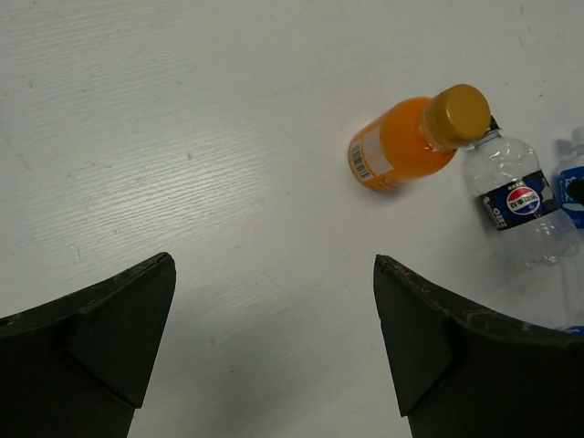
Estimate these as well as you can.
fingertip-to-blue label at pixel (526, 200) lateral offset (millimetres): 230 right
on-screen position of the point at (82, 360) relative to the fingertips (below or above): below
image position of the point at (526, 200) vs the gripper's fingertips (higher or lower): higher
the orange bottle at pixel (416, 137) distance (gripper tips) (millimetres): 168
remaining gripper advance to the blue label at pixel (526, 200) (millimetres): 146
